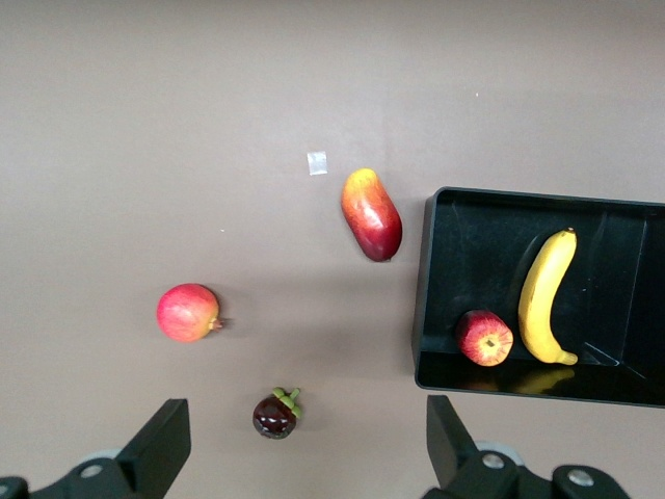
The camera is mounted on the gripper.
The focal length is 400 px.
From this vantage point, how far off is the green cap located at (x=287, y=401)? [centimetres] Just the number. 56.2
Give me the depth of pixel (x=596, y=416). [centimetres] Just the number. 58.5
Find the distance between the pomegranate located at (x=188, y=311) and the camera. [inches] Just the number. 20.3
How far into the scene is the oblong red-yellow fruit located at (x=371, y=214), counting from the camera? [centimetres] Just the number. 50.3
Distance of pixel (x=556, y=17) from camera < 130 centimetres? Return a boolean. true
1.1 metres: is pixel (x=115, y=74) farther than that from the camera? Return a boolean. false
